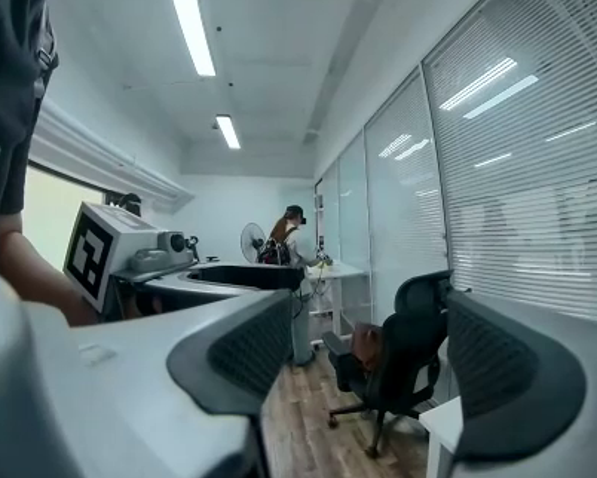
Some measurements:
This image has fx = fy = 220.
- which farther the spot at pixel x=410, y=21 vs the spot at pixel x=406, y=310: The spot at pixel x=410, y=21
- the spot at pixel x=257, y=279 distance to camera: 0.23m
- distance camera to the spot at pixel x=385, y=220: 1.92m
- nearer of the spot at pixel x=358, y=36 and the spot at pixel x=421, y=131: The spot at pixel x=421, y=131
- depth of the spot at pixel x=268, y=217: 5.27m
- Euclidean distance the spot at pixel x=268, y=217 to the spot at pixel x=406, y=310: 4.63m
